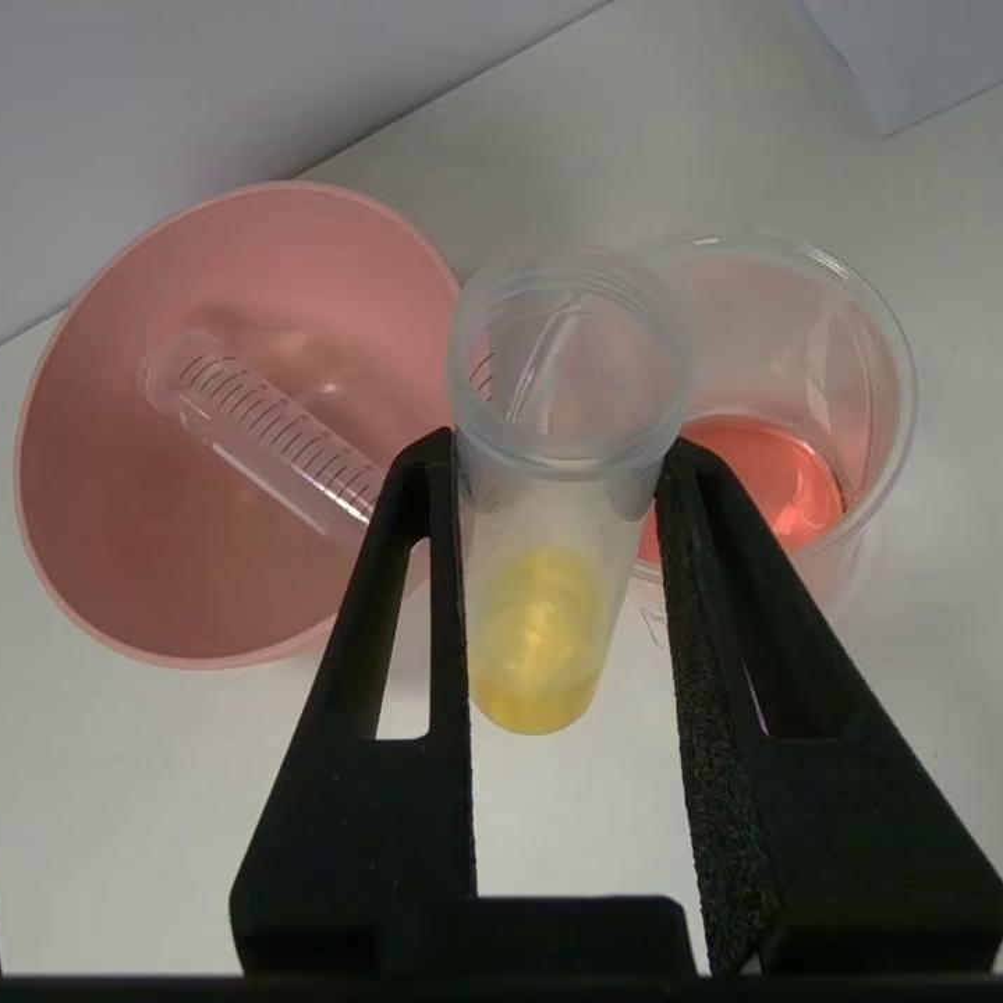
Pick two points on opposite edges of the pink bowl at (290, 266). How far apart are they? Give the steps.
Real size ≈ 14.8 cm
Edges: (100, 638), (357, 193)
Apparent size = √((357 - 100)² + (638 - 193)²) = 514 px
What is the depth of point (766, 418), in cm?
28.4
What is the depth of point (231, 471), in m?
0.326
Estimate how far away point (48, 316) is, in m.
0.395
